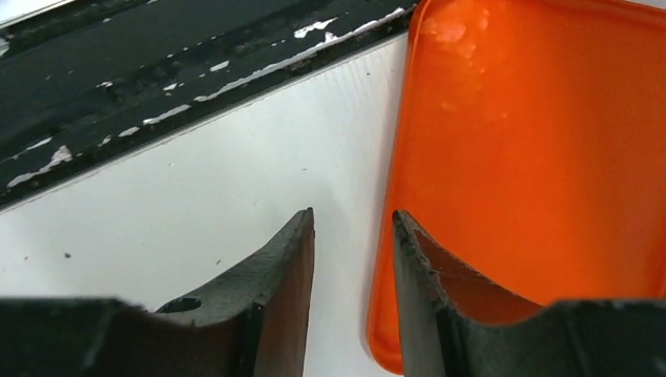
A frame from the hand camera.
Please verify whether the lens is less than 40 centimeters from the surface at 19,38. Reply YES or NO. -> YES
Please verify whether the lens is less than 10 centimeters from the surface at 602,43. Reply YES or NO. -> NO
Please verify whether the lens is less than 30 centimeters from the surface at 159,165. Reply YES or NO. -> YES
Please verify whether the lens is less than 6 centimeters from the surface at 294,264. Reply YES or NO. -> NO
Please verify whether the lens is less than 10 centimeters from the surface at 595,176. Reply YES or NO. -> NO
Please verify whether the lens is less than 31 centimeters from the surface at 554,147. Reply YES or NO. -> YES
